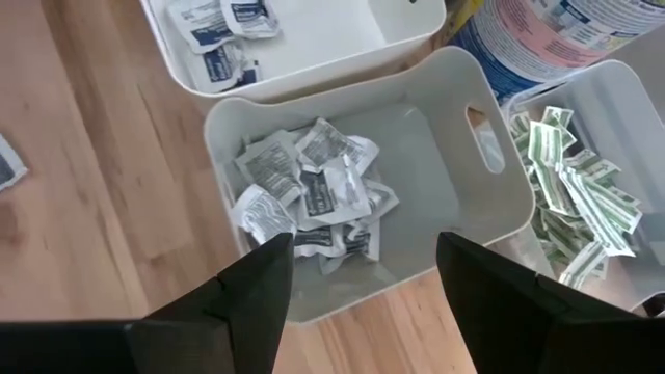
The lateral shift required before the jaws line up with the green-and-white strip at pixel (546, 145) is 16.8 centimetres right.
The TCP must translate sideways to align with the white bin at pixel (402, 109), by 4.6 centimetres right.
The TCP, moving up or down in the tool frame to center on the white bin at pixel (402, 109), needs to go 1.4 centimetres up.
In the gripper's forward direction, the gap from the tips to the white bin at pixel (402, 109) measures 21.4 centimetres.
